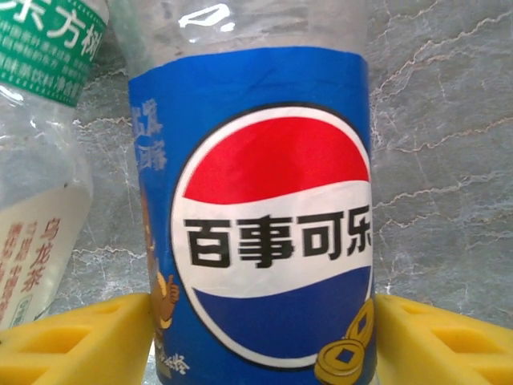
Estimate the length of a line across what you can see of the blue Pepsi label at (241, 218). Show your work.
Physical size ≈ 5.8 cm
Endpoints: (144, 222), (371, 214)
Size in the image = √((371 - 144)² + (222 - 214)²) = 227 px
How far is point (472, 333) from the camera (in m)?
0.069
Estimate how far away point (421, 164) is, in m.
0.116
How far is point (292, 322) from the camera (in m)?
0.072
